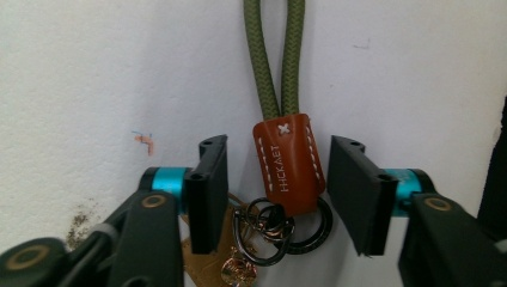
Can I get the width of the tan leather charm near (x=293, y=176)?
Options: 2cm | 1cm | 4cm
2cm
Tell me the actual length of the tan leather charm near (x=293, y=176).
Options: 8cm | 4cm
4cm
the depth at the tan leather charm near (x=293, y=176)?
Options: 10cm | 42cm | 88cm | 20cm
10cm
